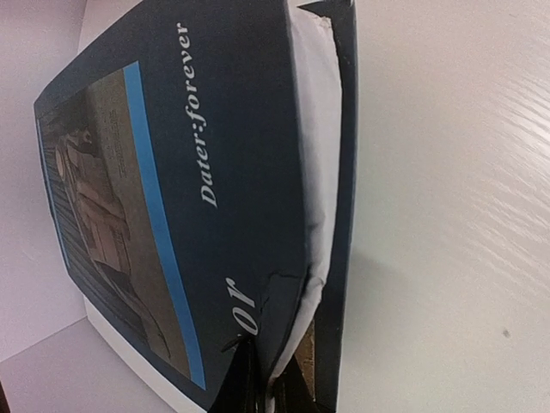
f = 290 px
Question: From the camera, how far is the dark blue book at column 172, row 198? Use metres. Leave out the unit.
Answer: 0.084

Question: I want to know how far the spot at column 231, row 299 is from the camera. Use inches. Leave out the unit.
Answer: 3.2

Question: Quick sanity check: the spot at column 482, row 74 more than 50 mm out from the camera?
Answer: Yes.

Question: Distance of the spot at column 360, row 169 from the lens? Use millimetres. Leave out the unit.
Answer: 116

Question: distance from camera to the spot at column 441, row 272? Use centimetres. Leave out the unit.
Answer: 10.7

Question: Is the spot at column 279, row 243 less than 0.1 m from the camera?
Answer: Yes.

